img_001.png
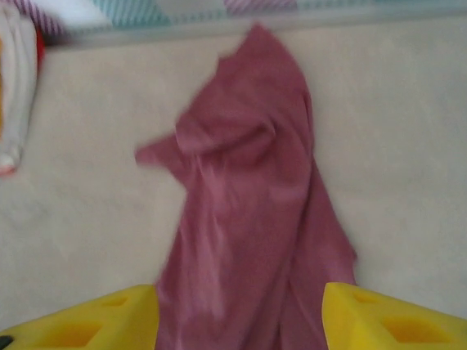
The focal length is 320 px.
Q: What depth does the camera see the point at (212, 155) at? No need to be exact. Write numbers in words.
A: thirty-three centimetres
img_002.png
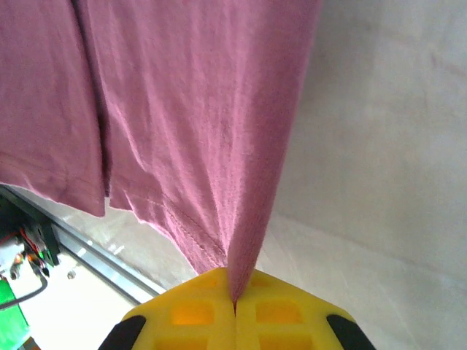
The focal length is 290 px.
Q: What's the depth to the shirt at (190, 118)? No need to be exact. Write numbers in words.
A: eleven centimetres
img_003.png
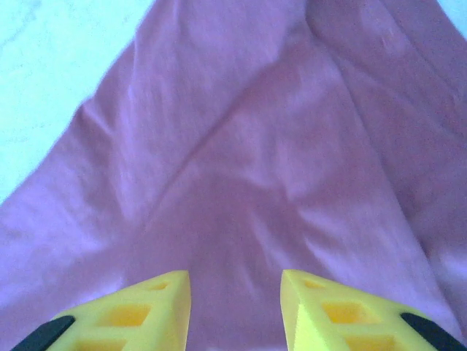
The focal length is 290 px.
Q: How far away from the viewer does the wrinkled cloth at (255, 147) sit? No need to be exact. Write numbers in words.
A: fourteen centimetres
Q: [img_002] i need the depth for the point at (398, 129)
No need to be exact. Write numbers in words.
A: eight centimetres
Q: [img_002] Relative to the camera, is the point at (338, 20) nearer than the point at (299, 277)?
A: yep
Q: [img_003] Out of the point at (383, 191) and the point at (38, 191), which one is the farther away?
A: the point at (38, 191)
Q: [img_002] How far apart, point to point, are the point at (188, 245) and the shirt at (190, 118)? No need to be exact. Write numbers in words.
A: six centimetres
